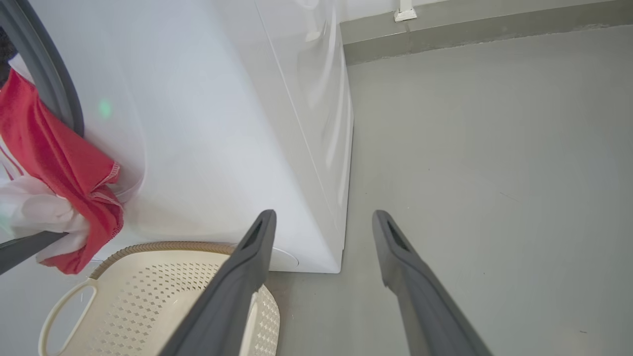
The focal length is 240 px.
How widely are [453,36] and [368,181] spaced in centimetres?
65.9

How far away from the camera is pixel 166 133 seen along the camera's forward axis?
0.619 feet

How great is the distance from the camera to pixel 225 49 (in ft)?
0.438

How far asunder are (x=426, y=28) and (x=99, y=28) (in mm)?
941

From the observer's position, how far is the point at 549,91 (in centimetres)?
57.5

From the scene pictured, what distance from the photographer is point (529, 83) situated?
24.00 inches

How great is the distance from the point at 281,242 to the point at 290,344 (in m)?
0.180

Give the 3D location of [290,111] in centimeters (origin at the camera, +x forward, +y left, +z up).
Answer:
(20.3, 2.3, 7.4)

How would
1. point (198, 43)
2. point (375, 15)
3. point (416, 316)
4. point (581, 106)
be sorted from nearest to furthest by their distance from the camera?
point (416, 316) → point (198, 43) → point (581, 106) → point (375, 15)

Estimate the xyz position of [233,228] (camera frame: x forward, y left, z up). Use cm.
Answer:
(30.7, 10.7, -3.8)

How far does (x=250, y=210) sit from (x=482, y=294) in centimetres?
35.7

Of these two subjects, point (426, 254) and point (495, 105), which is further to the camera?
point (495, 105)

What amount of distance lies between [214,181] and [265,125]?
0.092 m

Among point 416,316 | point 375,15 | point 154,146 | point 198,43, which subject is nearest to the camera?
point 416,316

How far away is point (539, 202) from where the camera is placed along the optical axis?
16.34 inches

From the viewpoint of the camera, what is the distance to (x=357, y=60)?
0.904m

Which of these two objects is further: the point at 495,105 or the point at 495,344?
the point at 495,105

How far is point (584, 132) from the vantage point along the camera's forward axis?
0.478 meters

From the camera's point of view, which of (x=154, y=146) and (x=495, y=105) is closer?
(x=154, y=146)

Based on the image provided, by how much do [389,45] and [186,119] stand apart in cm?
90.3

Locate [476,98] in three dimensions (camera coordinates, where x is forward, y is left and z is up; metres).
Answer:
(0.624, -0.420, 0.265)

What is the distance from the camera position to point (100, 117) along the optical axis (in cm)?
20.9

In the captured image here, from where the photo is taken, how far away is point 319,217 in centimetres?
28.8
